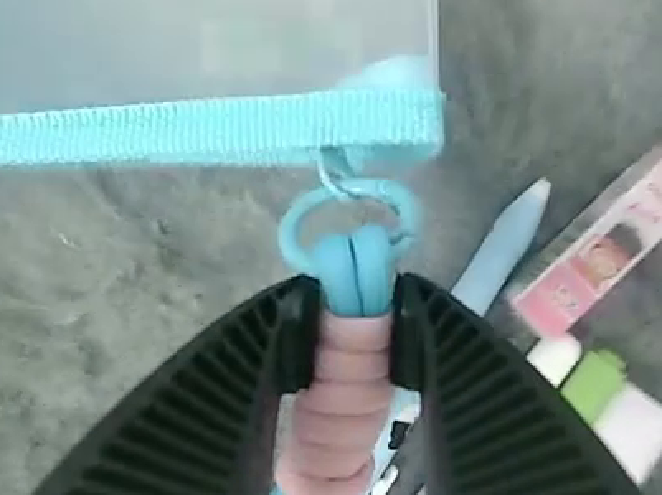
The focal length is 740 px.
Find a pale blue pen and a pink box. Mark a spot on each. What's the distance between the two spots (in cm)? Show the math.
Pale blue pen: at (510, 236), depth ≈ 20.4 cm
Pink box: at (661, 188), depth ≈ 19.8 cm
Difference in the image plane ≈ 4.1 cm
Depth difference = 20.4 − 19.8 = 0.6 cm
Straight-line distance = √(difference in the image plane² + depth difference²) = √(4.1² + 0.6²) = 4.1 cm
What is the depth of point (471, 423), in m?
0.10
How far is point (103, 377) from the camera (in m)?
0.20
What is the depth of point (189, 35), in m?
0.20
